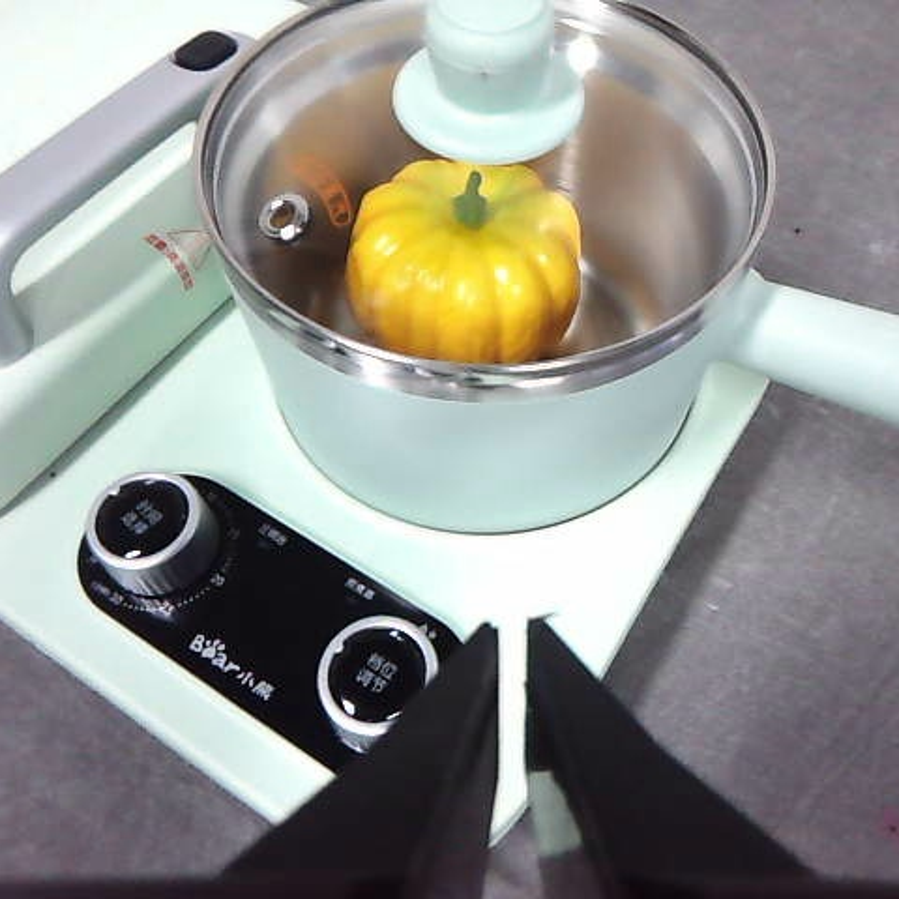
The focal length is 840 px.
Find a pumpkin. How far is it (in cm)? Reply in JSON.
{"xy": [463, 272], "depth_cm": 26.0}
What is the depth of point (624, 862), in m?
0.067
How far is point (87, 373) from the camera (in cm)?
27.2
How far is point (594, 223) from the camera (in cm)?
29.0
